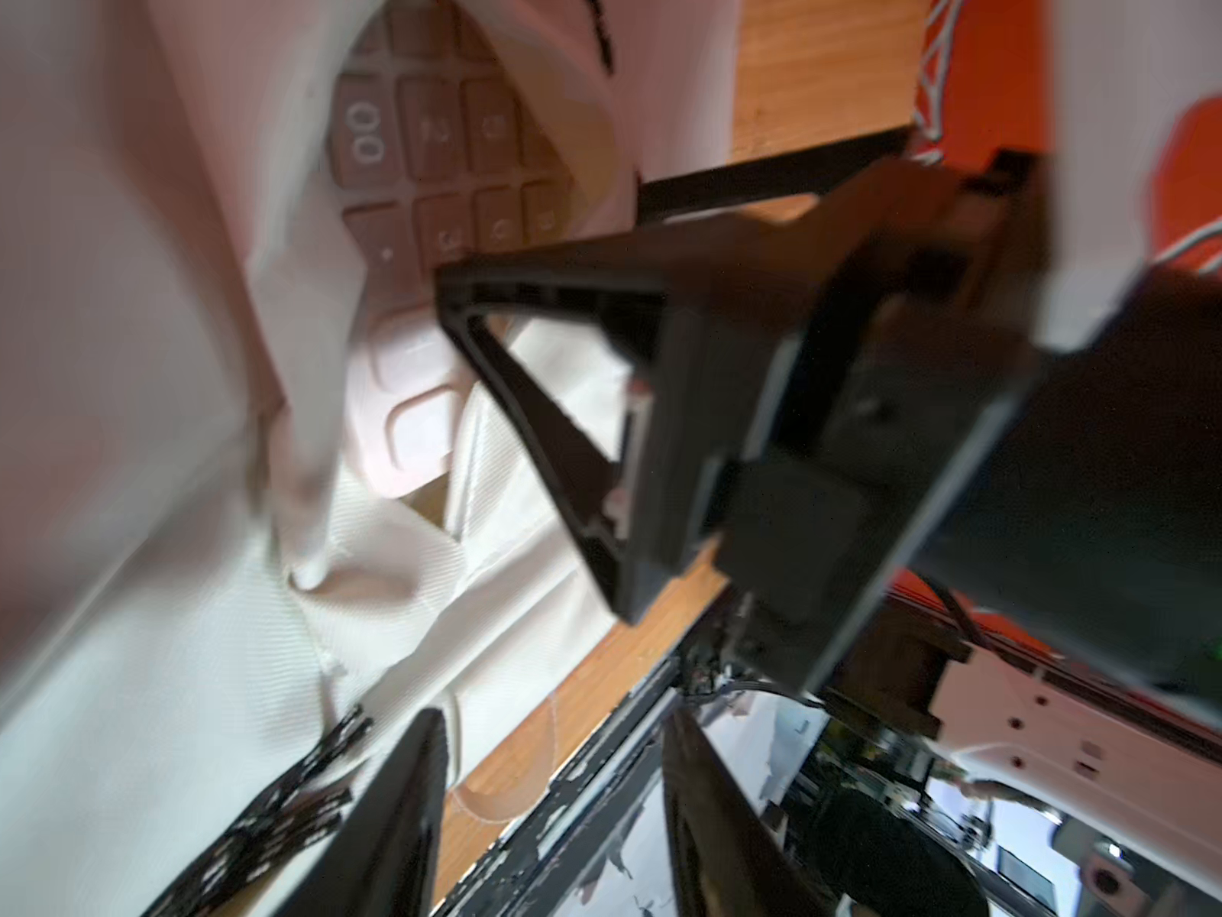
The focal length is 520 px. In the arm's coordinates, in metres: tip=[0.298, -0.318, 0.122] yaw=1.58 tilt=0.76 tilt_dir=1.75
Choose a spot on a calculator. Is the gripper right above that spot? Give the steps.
Calculator: pixel (433, 134)
Spot straight below the gripper: (370, 569)
Gap right in the image ≈ 0.026 m
Gap up in the image ≈ 0.102 m
Image right, in the arm's axes = (cos(yaw), sin(yaw)) = (cos(1.58), sin(1.58)) = (-0.009, 1.000)
Image up, in the arm's axes = (-sin(yaw), cos(yaw)) = (-1.000, -0.009)
Move = gap right × image right + gap up × image up = 0.026 × (-0.009, 1.000) + 0.102 × (-1.000, -0.009) = (-0.102, 0.025) m
Goal = tip + move = (0.298, -0.318) + (-0.102, 0.025) = (0.196, -0.293) m
Distance to move = √((-0.102)² + 0.025²) = 0.105 m
Lined up (within 0.02 m)? 0.105 ≥ 0.02, so no
